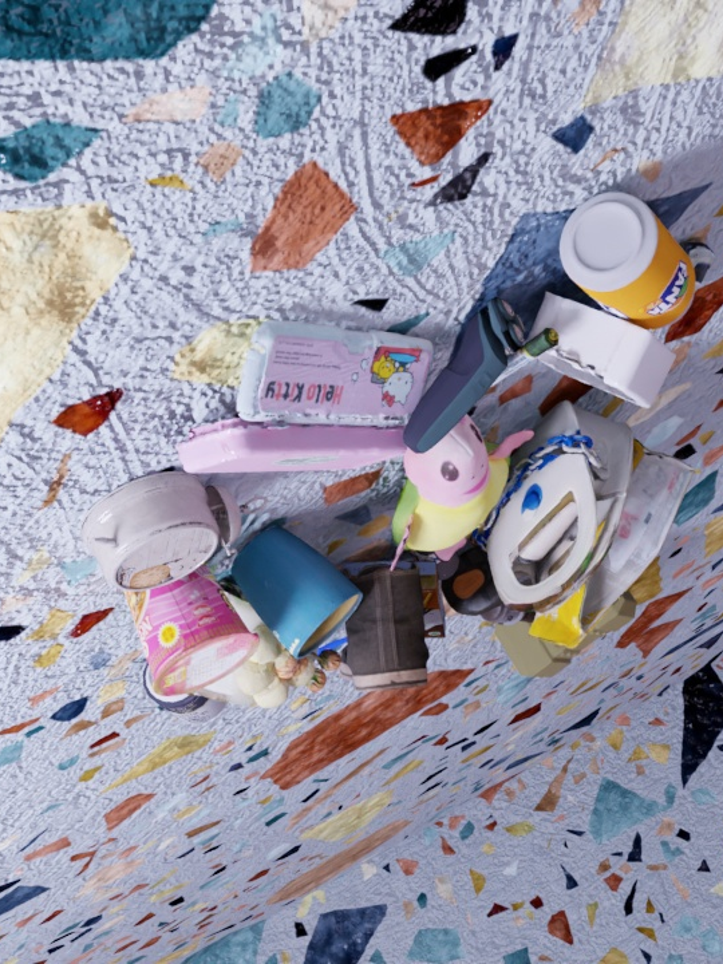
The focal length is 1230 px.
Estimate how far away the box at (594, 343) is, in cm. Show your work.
Opposite edges: (535, 320), (666, 377)
Real span ~ 12.2 cm
Span in the image = sqrt((666 - 535)**2 + (377 - 320)**2) = 143 px
Depth = focal length * real span / span in the image = 1230 * 12.2 / 143 = 104.9 cm
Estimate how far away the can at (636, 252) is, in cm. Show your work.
Opposite edges: (580, 205), (674, 321)
Real span ~ 12.1 cm
Span in the image = sqrt((674 - 580)**2 + (321 - 205)**2) = 149 px
Depth = focal length * real span / span in the image = 1230 * 12.1 / 149 = 99.9 cm
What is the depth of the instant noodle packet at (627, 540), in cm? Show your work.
Opposite edges: (671, 456), (561, 647)
Real span ~ 23.1 cm
Span in the image = sqrt((671 - 561)**2 + (647 - 456)**2) = 220 px
Depth = focal length * real span / span in the image = 1230 * 23.1 / 220 = 129.2 cm
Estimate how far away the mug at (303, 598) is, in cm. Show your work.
Opposite edges: (246, 543), (335, 631)
Real span ~ 11.7 cm
Span in the image = sqrt((335 - 246)**2 + (631 - 543)**2) = 125 px
Depth = focal length * real span / span in the image = 1230 * 11.7 / 125 = 115.1 cm
